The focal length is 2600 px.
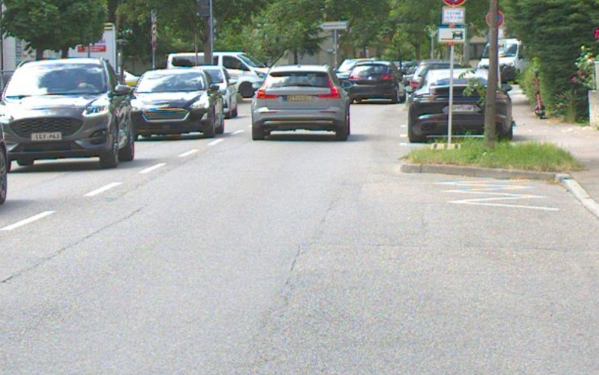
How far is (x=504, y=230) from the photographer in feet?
76.9

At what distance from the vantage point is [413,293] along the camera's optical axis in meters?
17.3

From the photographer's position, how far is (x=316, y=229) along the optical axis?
23.4 m

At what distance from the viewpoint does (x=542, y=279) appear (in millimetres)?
18434

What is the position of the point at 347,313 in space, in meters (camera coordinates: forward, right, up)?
(15.77, 0.29, -0.75)

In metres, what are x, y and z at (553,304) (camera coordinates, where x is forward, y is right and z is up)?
(16.48, 1.60, -0.73)

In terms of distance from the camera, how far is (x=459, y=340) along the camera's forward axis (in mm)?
14379

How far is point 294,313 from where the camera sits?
15736 millimetres

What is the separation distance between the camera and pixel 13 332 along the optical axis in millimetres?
14523

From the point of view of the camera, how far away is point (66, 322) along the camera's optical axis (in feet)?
49.2

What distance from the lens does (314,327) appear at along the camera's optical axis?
49.0 ft

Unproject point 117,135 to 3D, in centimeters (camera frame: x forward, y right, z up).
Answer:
(3768, -263, 74)
